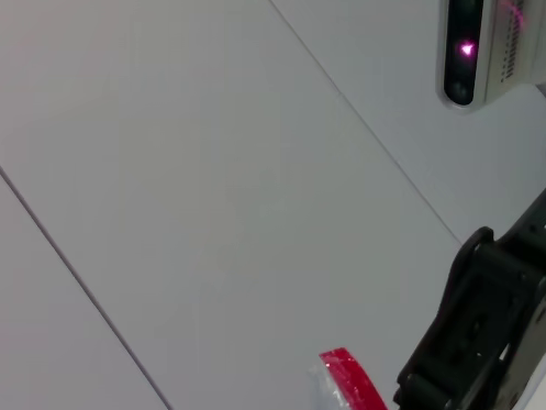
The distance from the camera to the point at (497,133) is 848 mm.
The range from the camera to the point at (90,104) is 538 mm.
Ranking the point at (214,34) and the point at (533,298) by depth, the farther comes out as the point at (214,34).
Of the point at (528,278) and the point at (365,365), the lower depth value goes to the point at (528,278).
